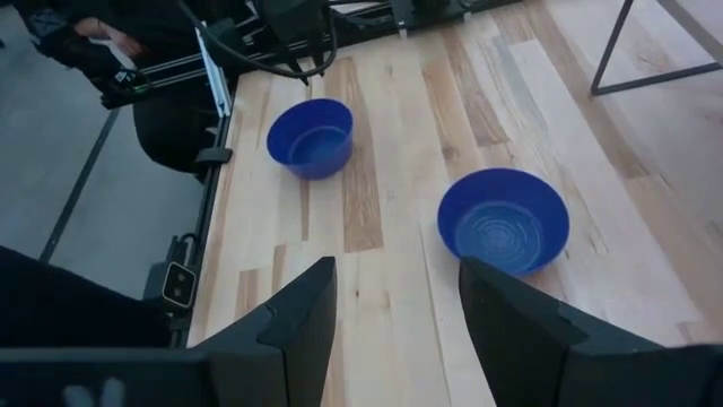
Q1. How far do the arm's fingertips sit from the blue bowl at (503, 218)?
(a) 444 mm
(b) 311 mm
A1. b

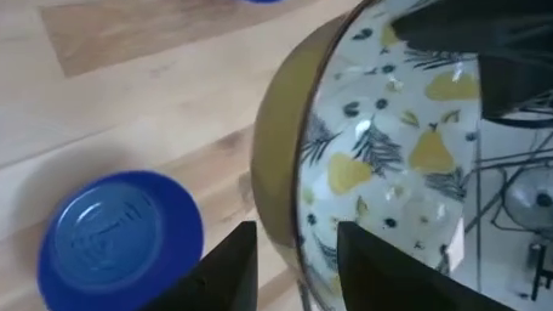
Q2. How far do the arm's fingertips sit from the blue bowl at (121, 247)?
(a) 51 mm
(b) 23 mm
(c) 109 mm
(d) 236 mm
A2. d

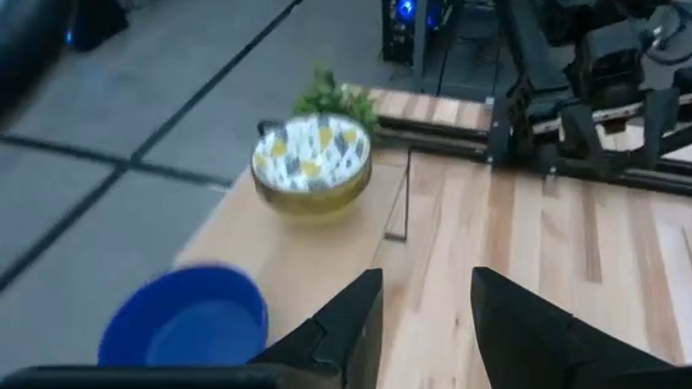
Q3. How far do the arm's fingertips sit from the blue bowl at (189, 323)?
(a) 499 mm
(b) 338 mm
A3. b

